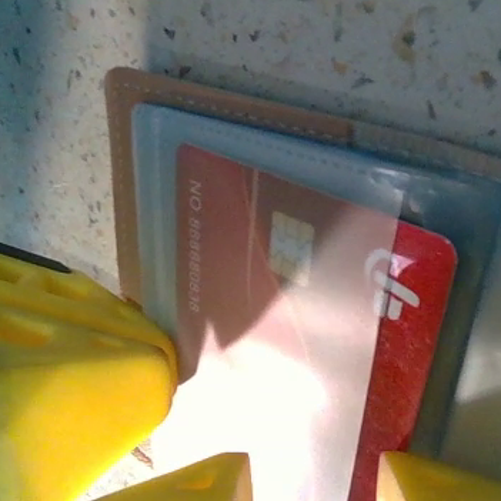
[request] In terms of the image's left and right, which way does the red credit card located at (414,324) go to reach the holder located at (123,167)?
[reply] left
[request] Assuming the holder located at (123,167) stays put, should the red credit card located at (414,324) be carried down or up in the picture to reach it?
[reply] up
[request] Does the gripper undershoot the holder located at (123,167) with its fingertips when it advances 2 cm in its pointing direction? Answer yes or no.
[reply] yes
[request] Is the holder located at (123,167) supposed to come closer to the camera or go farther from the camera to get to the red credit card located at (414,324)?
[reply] closer
